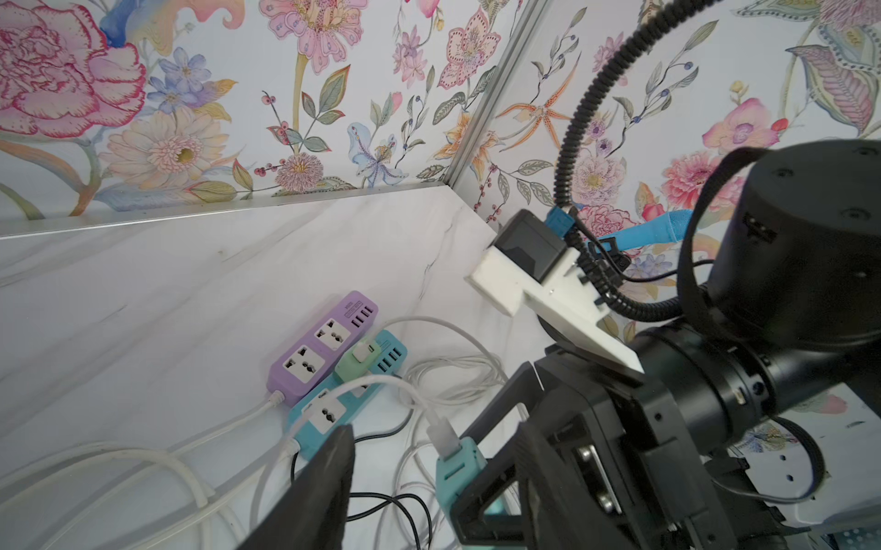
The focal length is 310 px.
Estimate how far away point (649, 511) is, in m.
0.119
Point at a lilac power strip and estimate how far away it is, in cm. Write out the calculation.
Location: (307, 361)
Edge pixels: (278, 390), (371, 301)
Apparent size = √((371 - 278)² + (390 - 301)²) = 129 px
Physical size ≈ 15.7 cm
Distance = focal length × physical size / apparent size = 310 × 15.7 / 129 = 37.7 cm
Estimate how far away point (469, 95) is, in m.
0.765
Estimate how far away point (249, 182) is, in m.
0.526
